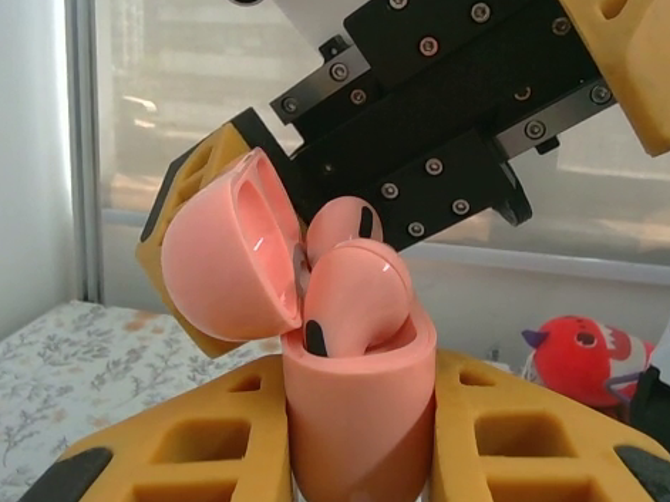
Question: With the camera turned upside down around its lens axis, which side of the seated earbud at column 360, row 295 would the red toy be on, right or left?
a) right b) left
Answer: b) left

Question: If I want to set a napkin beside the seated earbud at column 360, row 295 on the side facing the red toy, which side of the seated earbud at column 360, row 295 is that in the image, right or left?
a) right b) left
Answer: a) right

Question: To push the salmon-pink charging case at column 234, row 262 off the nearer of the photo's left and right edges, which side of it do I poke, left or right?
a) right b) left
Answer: a) right

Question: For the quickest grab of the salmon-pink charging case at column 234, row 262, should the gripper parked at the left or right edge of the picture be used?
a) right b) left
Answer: b) left

